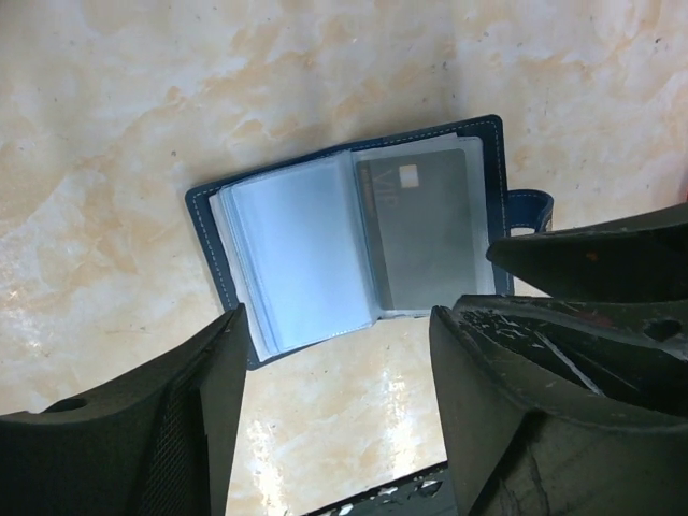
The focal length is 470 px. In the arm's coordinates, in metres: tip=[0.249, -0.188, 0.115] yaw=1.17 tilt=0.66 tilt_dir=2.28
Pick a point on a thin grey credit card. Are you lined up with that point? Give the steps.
Thin grey credit card: at (412, 185)
Going straight down, the gripper lands at: (280, 248)
Offset right in the image: about 0.066 m
Offset up in the image: about 0.029 m
Image right, in the arm's axes = (cos(yaw), sin(yaw)) = (cos(1.17), sin(1.17)) = (0.390, 0.921)
Image up, in the arm's axes = (-sin(yaw), cos(yaw)) = (-0.921, 0.390)
Move = offset right * image right + offset up * image up = 0.066 * (0.390, 0.921) + 0.029 * (-0.921, 0.390) = (-0.001, 0.072) m
Goal = tip + move = (0.249, -0.188) + (-0.001, 0.072) = (0.248, -0.116) m
Length of the move = sqrt((-0.001)^2 + 0.072^2) = 0.072 m
Lined up (within 0.02 m)? 0.072 >= 0.02, so no
